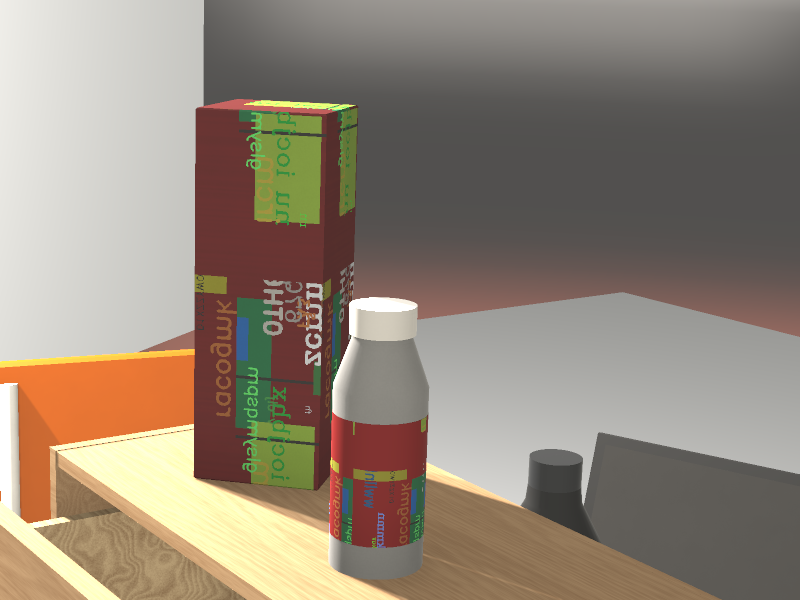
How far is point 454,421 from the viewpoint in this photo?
4918mm

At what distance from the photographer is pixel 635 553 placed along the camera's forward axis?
1.192 m

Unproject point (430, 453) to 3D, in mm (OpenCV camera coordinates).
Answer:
(95, 476, 4571)

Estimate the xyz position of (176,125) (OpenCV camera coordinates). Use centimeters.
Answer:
(-87.5, -68.3, 577.0)

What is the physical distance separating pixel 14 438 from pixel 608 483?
1219mm

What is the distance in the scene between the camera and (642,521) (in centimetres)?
119.3

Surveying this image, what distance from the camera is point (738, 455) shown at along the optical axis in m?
4.657

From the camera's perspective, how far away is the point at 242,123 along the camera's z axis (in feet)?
2.411

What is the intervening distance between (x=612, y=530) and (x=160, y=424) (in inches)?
47.27

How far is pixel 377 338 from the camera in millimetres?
638

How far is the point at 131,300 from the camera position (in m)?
5.604

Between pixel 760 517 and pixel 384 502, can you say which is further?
pixel 760 517

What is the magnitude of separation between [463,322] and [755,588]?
17.222 ft

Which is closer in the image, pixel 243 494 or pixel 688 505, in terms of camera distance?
pixel 243 494

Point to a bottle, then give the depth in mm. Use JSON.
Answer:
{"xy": [379, 444], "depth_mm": 641}

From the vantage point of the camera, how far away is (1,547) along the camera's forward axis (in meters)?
0.737

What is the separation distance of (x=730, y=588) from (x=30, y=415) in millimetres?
1322

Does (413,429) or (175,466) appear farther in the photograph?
(175,466)
